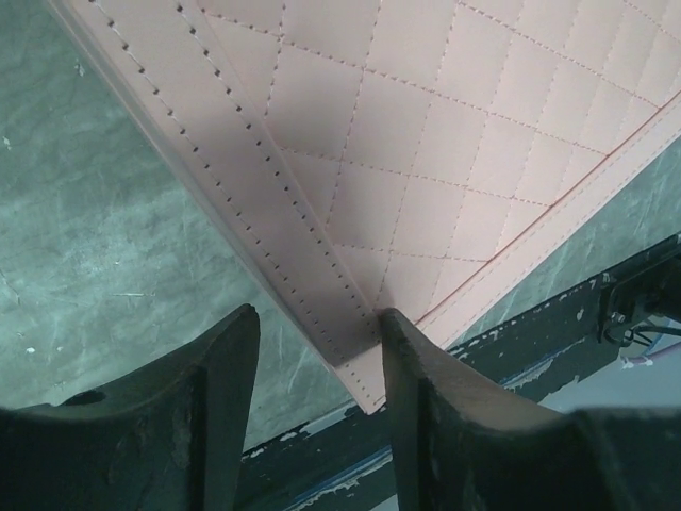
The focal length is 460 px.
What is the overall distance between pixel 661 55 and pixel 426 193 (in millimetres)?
113

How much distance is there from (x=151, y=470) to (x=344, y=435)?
27.5 cm

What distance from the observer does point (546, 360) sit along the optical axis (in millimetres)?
416

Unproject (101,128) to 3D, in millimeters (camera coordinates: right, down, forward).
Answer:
(-95, -51, 181)

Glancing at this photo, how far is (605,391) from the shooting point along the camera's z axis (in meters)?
0.515

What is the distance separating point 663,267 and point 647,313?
0.048 metres

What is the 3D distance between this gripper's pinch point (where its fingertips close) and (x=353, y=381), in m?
0.026

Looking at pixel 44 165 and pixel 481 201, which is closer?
pixel 481 201

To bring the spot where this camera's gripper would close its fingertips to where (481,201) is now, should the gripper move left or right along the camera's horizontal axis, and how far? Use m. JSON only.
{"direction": "right", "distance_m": 0.053}

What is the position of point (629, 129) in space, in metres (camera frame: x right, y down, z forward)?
(0.111, -0.048, 0.175)

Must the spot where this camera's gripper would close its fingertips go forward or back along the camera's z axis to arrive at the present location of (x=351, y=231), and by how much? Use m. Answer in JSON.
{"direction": "back", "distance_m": 0.022}

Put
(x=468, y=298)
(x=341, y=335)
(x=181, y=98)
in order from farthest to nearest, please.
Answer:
(x=468, y=298)
(x=341, y=335)
(x=181, y=98)

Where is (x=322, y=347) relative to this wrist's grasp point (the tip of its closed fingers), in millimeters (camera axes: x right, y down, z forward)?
(2, 9, -11)

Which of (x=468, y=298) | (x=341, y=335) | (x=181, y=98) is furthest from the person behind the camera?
(x=468, y=298)

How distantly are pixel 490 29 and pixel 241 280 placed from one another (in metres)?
0.163

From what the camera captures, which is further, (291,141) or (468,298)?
(468,298)

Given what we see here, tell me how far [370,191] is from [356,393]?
6.9 centimetres

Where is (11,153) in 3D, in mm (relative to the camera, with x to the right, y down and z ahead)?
(-124, -38, 170)

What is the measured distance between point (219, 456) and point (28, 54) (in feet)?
0.513

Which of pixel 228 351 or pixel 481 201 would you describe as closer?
pixel 228 351

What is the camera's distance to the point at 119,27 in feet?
0.279

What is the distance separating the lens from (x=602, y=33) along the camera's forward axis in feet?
0.489

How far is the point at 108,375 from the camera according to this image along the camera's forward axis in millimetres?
221

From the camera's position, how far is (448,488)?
0.061 meters

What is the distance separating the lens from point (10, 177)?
0.172 metres

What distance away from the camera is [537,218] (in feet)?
0.550

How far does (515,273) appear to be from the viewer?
17.0 cm
